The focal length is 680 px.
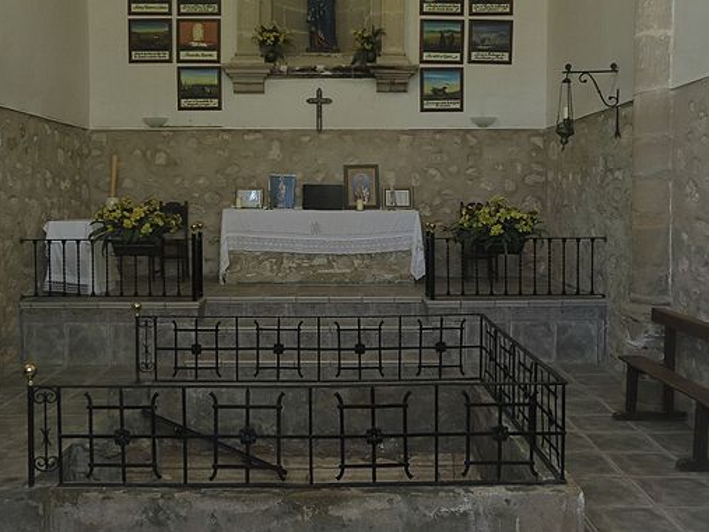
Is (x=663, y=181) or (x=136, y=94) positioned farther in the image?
(x=136, y=94)

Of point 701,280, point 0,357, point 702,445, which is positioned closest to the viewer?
point 702,445

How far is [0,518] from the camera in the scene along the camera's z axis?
2.80m

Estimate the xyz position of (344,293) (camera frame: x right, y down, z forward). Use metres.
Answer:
(-0.10, 0.27, 6.89)

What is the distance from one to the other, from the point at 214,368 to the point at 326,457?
1049mm

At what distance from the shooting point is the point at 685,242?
5217 millimetres

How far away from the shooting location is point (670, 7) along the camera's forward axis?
530 cm

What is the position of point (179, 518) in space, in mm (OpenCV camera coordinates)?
(-735, 1054, 2894)

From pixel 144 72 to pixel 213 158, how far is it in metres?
1.48

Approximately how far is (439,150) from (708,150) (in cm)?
454

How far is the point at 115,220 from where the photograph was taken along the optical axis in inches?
261

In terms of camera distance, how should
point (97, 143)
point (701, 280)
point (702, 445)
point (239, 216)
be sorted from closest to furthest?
point (702, 445) → point (701, 280) → point (239, 216) → point (97, 143)

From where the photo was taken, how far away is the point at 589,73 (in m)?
6.50

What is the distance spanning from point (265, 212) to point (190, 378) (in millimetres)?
2903

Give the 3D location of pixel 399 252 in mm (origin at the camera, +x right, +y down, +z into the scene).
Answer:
(492, -155, 7593)

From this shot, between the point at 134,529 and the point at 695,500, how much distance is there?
276 cm

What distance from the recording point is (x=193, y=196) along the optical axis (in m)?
9.03

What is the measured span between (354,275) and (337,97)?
2.73 metres

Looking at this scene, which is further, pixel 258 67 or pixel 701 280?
pixel 258 67

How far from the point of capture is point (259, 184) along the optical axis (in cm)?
904

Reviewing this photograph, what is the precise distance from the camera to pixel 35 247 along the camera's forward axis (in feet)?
21.1

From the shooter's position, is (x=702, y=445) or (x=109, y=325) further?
(x=109, y=325)

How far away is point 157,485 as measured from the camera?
296 cm
